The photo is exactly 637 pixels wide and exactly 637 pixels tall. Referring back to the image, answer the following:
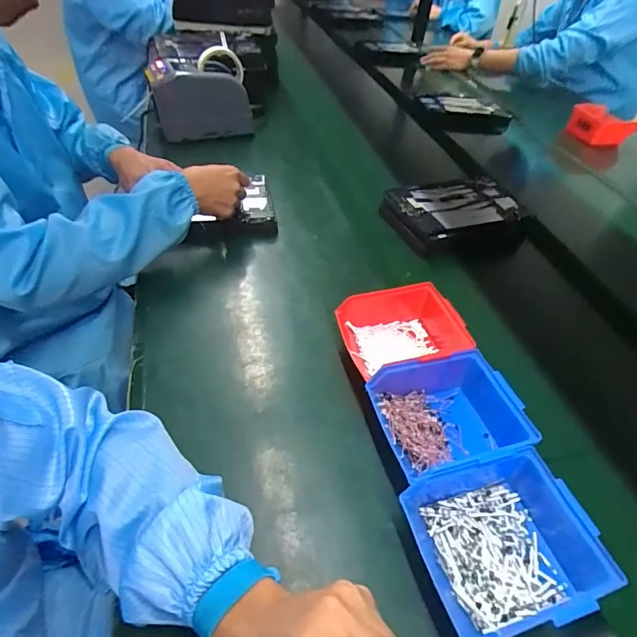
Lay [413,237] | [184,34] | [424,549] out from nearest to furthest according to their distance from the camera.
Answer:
[424,549]
[413,237]
[184,34]

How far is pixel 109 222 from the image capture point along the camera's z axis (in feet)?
1.788

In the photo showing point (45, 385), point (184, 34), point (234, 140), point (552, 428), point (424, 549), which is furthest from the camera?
point (184, 34)

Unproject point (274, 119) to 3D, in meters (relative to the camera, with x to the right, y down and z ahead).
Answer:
(-0.109, -0.493, 1.066)

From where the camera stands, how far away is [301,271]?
0.690 m

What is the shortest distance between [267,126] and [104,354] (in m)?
0.669

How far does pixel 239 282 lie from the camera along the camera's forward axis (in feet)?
2.131

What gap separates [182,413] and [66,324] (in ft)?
1.251

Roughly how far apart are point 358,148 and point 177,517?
0.982m

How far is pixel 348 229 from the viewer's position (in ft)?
2.570

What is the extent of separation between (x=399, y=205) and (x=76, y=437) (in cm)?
62.5

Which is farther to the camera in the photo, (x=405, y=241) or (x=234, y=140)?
(x=234, y=140)

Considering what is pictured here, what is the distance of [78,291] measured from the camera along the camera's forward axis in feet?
1.795

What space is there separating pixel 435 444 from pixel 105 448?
31.5cm

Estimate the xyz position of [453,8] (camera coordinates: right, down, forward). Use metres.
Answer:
(0.633, -1.451, 2.021)

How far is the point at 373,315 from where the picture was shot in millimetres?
574

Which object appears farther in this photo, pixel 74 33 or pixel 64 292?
pixel 74 33

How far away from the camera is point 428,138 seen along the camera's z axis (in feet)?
4.288

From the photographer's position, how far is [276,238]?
0.732 m

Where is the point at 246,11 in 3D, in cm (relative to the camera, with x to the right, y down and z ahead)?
(-19.3, -82.6, 116.1)

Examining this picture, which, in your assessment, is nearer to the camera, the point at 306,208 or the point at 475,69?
the point at 306,208

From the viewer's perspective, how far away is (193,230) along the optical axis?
0.701 m

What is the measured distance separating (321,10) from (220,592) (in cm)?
270.2
